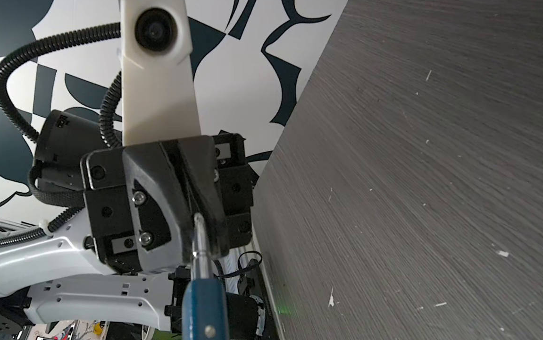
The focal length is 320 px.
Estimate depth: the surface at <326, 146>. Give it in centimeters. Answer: 48 cm.
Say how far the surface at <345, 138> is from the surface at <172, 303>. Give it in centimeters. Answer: 31 cm.
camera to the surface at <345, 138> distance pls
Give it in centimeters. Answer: 45 cm.
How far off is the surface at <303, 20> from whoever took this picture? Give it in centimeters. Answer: 61 cm.
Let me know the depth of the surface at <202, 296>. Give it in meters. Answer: 0.09 m.
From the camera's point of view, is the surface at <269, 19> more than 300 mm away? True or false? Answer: True.
